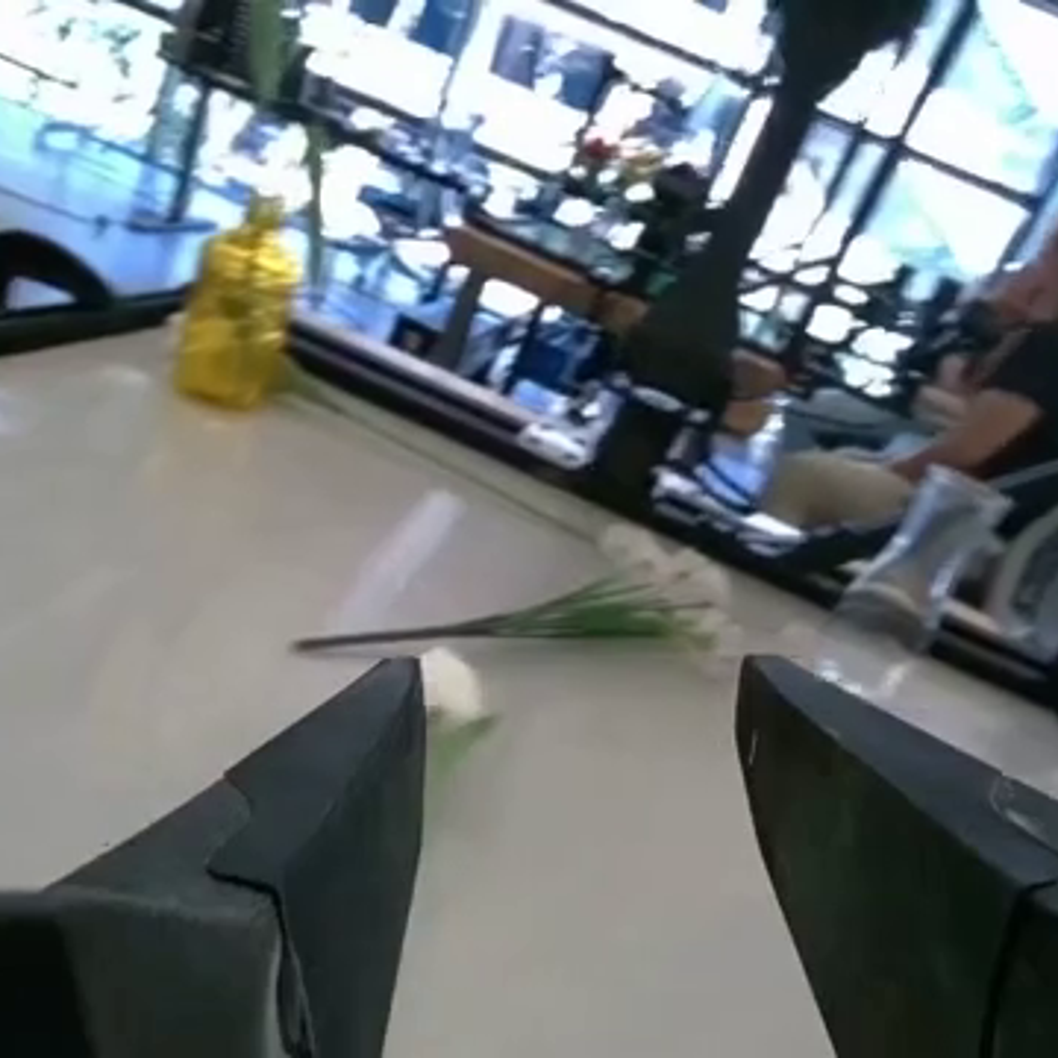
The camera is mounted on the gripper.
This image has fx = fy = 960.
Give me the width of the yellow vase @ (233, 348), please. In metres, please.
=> ~0.060m
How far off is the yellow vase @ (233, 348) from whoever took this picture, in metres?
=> ~0.590m
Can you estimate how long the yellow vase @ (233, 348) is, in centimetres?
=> ~12.8cm
